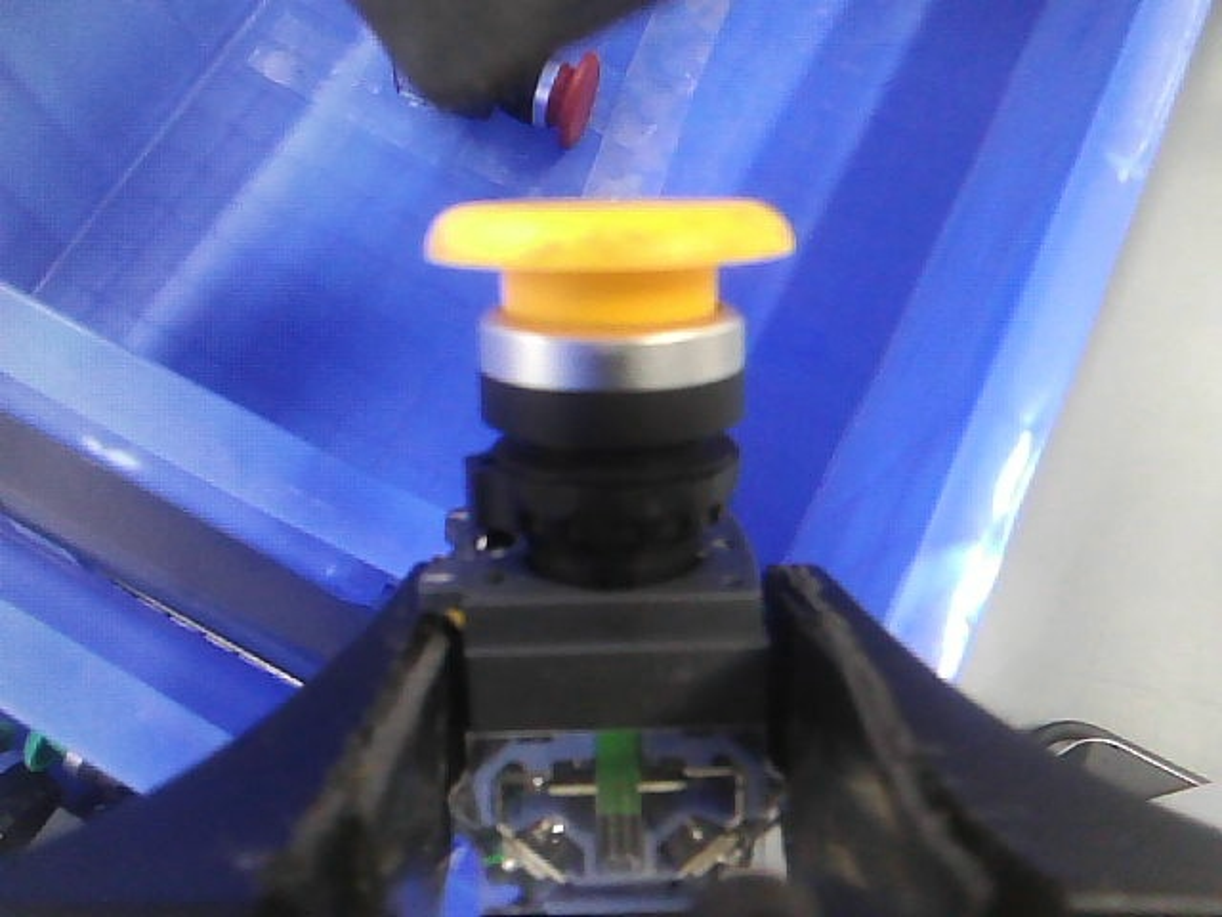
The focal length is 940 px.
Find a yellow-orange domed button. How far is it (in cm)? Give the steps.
Pixel: (587, 266)
Edges: (610, 201), (610, 333)
Size in the image = 333 - 201 = 132 px
Real size ≈ 1.3 cm
Depth = focal length × real size / size in the image = 940 × 1.3 / 132 = 9.3 cm
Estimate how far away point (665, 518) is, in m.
0.10
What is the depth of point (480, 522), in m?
0.11
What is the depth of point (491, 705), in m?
0.10
